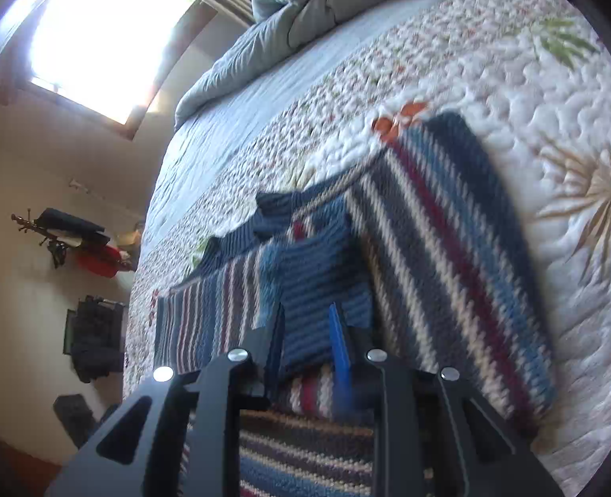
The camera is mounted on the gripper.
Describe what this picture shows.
A striped knitted garment in blues, browns, cream and dark red lies partly folded on a bed with a quilted floral cover, with black gripper fingers in front of it and a bright window behind.
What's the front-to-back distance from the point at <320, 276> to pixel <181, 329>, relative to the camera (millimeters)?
134 mm
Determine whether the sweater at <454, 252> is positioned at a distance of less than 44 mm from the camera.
no
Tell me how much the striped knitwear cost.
I can't tell what it cost from the photo.
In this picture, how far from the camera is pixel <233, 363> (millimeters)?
71 mm
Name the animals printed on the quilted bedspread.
The visible prints on the bedspread look like flowers and leaves, not animals.
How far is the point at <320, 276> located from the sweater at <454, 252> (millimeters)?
84 mm
